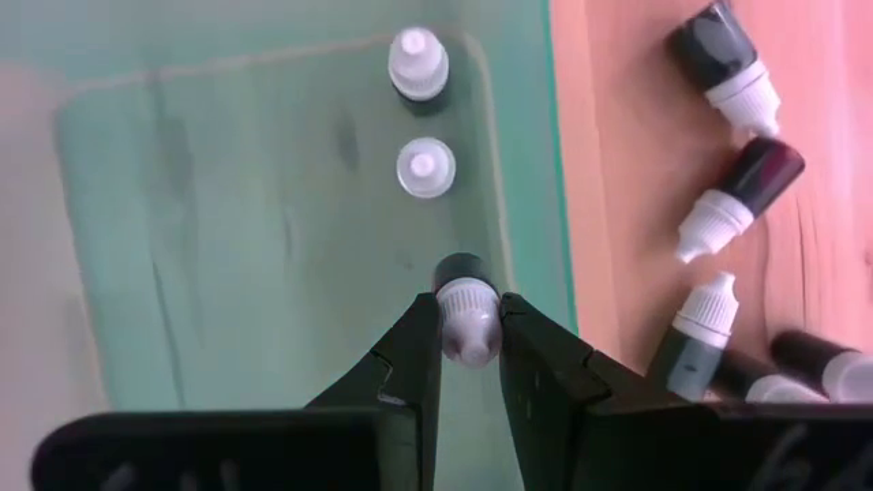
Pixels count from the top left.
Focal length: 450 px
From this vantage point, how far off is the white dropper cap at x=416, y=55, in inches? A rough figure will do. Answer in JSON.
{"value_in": 5}

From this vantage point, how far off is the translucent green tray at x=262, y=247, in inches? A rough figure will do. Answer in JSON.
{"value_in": 7}

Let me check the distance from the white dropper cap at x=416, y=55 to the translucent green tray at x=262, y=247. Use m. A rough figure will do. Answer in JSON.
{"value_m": 0.10}

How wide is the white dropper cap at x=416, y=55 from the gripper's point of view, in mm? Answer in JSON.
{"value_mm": 17}

